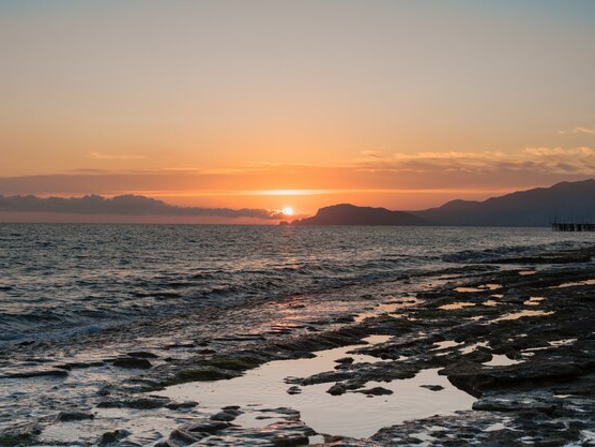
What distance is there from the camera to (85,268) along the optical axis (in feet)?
179

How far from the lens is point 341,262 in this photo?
6621 centimetres

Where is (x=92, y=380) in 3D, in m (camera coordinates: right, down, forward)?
(-4.84, 3.69, 14.34)

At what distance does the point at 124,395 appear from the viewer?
12.7m

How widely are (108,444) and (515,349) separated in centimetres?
1131

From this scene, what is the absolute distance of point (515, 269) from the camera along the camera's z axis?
173ft

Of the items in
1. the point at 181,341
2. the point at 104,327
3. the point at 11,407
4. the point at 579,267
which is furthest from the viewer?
the point at 579,267

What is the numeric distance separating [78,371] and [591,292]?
83.2 feet

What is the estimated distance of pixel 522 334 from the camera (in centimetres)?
1874

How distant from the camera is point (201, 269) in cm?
5527

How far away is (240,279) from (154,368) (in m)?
30.8

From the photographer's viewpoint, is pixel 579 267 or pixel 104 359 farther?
pixel 579 267

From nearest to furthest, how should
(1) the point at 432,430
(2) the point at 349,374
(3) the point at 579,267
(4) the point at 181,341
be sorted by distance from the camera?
(1) the point at 432,430 → (2) the point at 349,374 → (4) the point at 181,341 → (3) the point at 579,267

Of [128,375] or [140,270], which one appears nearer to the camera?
[128,375]

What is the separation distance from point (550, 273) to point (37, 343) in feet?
114

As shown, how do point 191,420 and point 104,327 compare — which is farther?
point 104,327

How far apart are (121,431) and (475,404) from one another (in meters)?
6.33

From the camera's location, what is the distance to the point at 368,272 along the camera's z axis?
53.7 m

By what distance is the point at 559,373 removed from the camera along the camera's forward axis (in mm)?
13145

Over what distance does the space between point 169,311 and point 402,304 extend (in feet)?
37.5

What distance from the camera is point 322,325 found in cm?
2306

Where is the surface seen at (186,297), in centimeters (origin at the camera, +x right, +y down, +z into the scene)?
(-643, 429, 3531)

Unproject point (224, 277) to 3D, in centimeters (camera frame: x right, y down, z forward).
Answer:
(-570, 416, 4735)
